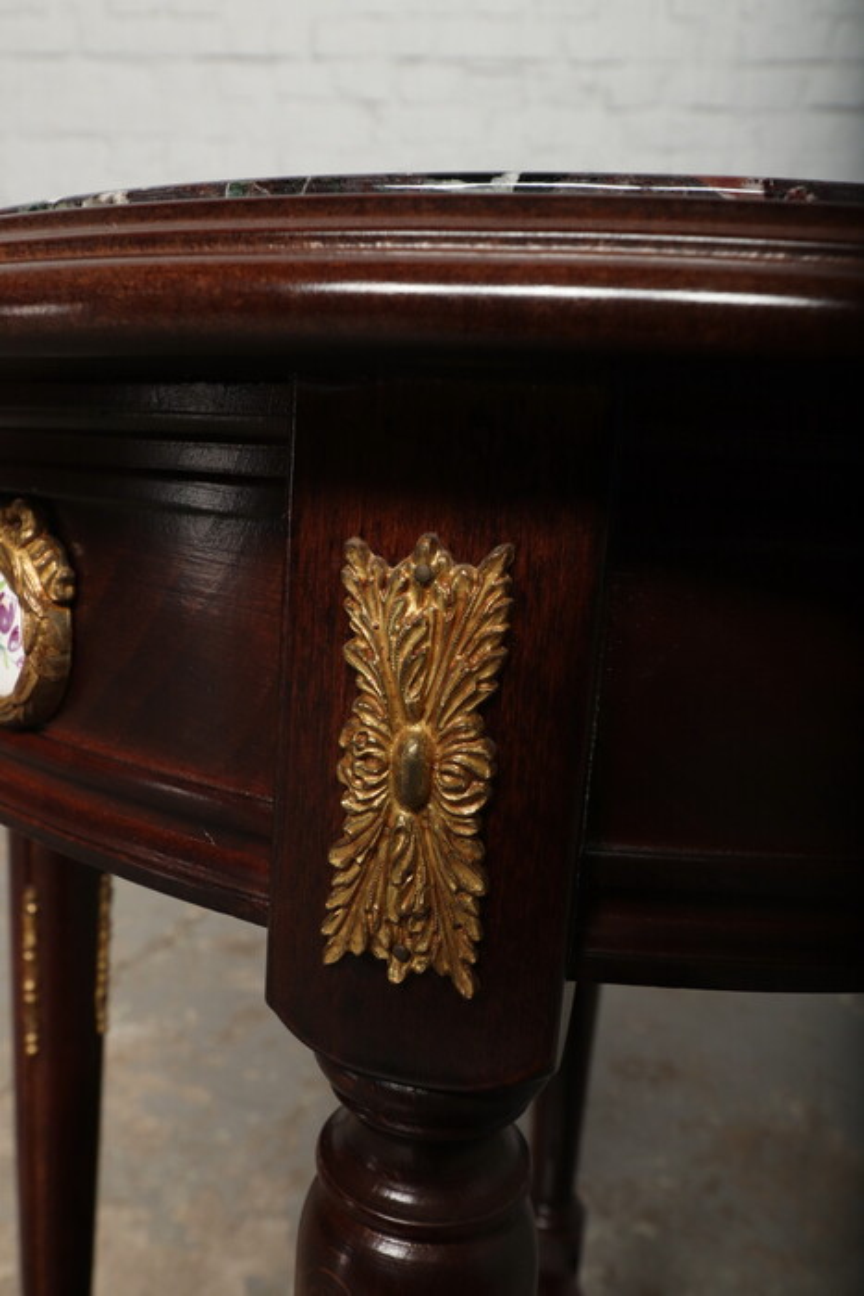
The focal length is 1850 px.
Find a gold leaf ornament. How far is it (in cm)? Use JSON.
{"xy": [419, 758], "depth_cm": 37.1}
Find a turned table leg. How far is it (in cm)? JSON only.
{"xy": [419, 1195], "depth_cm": 41.3}
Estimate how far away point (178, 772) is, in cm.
42.7
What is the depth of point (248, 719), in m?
0.41
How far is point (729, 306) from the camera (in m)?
0.32
